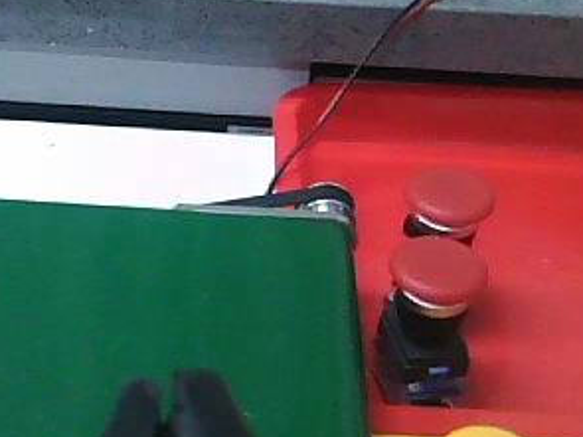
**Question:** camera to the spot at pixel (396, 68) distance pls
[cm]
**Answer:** 57.7 cm

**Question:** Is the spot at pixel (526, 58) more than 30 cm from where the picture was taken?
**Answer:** yes

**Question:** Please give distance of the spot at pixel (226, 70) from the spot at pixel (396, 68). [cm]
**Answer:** 9.9 cm

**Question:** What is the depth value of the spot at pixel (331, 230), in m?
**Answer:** 0.425 m

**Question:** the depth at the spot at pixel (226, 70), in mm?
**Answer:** 574 mm

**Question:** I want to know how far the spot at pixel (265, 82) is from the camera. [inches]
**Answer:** 22.9 in

